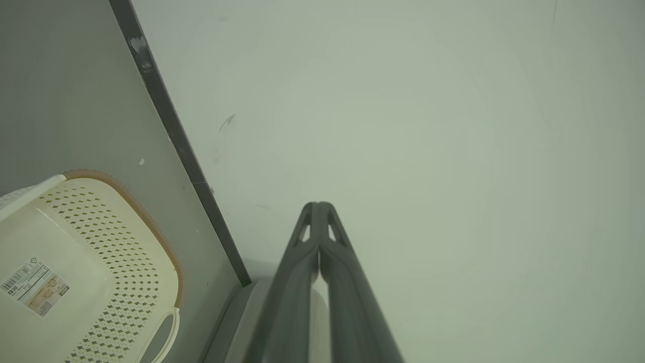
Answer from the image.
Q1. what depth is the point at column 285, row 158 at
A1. Looks like 59.6 cm.

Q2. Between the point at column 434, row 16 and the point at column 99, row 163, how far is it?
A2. Roughly 64.3 cm.

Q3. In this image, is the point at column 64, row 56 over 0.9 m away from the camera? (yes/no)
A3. No

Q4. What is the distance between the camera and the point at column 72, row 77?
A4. Its depth is about 39.3 cm.

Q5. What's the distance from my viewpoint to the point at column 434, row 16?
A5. Looks like 40.7 cm.

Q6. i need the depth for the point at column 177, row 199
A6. 61.6 cm.

